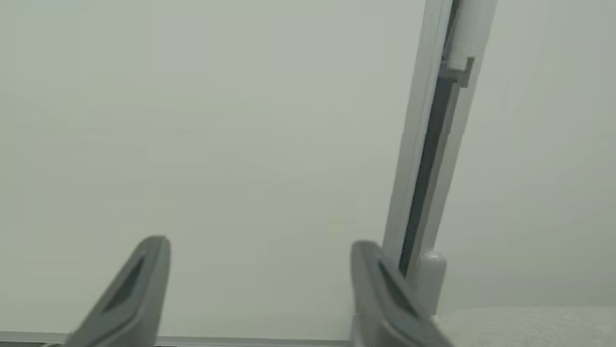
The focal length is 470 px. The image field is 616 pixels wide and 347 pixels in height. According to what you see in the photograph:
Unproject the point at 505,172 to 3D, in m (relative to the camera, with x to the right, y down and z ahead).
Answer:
(0.253, 0.000, 0.624)

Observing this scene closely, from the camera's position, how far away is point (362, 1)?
0.536 m

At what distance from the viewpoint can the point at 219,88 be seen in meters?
0.550

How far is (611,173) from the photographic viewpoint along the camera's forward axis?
63.6 cm

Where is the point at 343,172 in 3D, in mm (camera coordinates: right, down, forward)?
(44, -1, 603)

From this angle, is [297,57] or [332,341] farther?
[332,341]

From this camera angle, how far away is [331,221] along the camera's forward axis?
626mm

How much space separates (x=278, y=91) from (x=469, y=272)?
379mm

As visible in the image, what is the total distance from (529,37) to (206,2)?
0.367 m

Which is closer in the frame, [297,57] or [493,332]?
[493,332]

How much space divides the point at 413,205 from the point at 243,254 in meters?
0.242

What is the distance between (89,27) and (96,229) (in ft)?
0.834

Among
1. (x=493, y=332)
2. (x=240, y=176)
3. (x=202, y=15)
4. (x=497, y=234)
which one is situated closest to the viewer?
(x=493, y=332)

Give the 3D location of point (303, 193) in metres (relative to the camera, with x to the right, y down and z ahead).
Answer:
(-0.006, 0.027, 0.608)

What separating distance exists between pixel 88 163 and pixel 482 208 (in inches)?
20.43

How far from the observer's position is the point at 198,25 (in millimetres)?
525

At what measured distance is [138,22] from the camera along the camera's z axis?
0.517m

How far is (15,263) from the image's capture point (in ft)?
1.970

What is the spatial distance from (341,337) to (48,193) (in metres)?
0.469

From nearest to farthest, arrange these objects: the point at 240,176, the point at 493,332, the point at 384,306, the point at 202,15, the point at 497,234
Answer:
the point at 384,306, the point at 493,332, the point at 202,15, the point at 240,176, the point at 497,234

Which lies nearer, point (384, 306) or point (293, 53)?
point (384, 306)

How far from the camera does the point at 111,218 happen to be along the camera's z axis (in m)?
0.592

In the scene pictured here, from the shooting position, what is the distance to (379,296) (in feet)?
0.282
